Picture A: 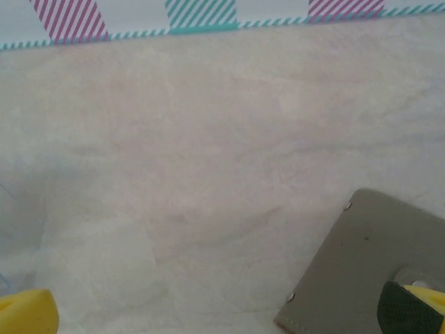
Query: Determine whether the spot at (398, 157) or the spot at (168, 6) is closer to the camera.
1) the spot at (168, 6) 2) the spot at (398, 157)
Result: 2
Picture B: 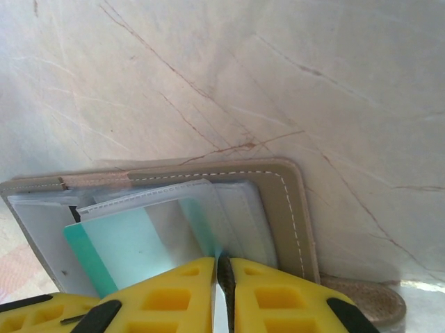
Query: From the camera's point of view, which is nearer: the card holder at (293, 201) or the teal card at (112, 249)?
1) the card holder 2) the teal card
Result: 1
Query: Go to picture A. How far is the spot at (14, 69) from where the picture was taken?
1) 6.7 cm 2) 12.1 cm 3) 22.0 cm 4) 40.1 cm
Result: 4
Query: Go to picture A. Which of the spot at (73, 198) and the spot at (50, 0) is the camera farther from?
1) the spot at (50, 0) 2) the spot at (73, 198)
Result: 1
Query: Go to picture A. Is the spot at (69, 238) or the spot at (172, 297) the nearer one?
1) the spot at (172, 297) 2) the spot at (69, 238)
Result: 1
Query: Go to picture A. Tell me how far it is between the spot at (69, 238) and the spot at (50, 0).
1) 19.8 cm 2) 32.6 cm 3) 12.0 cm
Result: 2
